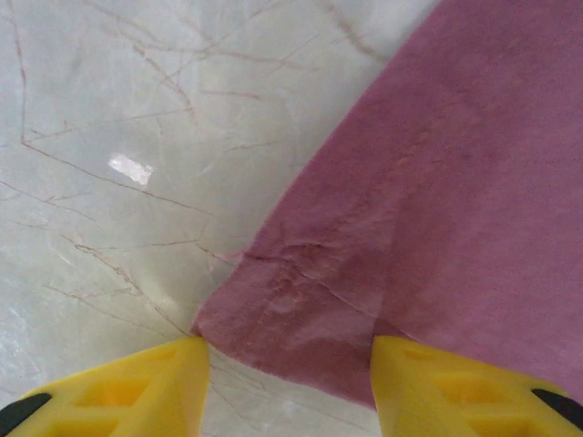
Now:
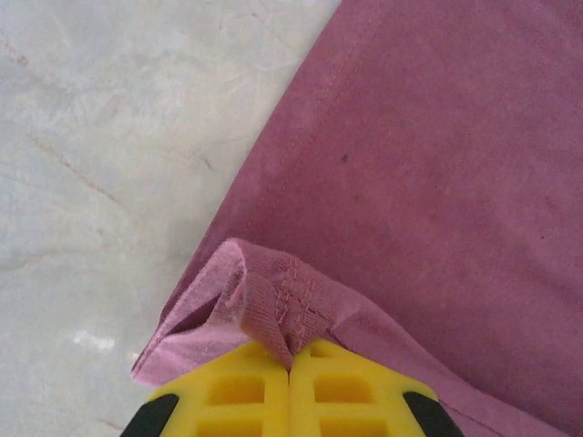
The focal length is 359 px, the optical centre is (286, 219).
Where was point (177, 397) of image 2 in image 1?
on the gripper
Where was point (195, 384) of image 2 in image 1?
on the gripper
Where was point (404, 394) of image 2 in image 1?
on the gripper
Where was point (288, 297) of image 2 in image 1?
moved
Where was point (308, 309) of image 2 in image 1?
moved
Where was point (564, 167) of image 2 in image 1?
out of view
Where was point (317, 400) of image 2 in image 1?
on the gripper
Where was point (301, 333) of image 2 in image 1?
moved
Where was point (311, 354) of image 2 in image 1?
on the gripper
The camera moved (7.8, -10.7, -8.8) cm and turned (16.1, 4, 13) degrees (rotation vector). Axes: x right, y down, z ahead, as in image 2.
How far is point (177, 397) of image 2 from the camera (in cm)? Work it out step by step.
In image 1: it moves with the camera, so can't triangulate
Depth by eye ≈ 6.2 cm
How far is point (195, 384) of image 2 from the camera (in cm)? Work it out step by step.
In image 1: it moves with the camera, so can't triangulate
Depth by eye ≈ 6.6 cm
